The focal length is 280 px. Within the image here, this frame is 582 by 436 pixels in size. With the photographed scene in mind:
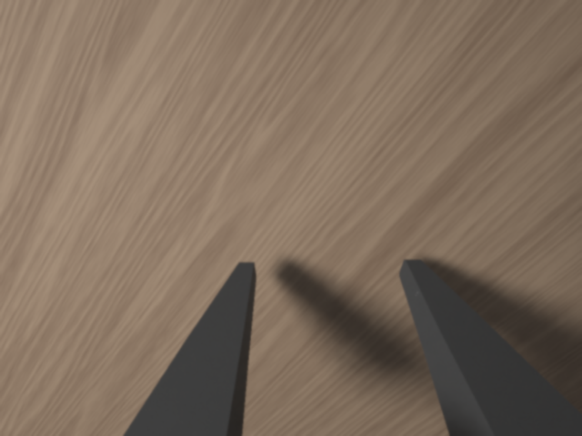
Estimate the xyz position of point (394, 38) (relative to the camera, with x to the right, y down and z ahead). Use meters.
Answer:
(0.044, -0.077, 0.121)

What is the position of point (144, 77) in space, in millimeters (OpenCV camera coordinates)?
(-72, -69, 137)

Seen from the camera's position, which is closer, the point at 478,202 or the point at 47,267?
the point at 478,202

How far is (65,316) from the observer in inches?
7.14

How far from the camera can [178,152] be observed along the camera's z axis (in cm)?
14.5

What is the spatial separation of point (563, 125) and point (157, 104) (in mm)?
185

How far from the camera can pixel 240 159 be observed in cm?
14.2

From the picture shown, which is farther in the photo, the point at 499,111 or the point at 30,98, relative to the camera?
the point at 30,98

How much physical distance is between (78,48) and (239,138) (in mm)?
90

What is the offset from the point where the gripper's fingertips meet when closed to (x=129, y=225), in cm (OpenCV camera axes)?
(-11.0, -2.0, 1.9)

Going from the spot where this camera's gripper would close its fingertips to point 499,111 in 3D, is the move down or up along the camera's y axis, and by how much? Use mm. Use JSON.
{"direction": "up", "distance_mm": 71}

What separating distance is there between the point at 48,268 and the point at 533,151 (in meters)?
0.27

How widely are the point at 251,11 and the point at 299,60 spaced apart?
0.03 m

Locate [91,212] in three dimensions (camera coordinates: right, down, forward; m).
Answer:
(-0.113, -0.003, 0.160)

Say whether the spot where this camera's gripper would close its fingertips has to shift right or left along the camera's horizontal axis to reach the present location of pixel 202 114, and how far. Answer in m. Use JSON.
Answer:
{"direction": "left", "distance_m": 0.062}

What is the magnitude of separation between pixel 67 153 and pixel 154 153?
5.0 cm

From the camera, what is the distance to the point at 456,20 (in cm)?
11.6

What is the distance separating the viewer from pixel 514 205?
0.432 ft

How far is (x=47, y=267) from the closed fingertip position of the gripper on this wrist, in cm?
17.2

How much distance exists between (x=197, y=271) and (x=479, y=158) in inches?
6.08

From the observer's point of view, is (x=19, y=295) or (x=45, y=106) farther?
(x=19, y=295)

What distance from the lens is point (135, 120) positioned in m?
0.14

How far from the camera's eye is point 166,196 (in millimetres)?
152

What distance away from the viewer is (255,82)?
0.432 ft

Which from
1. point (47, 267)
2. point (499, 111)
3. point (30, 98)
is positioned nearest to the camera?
point (499, 111)

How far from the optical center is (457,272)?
0.470ft

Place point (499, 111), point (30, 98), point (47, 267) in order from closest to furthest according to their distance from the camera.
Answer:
point (499, 111)
point (30, 98)
point (47, 267)
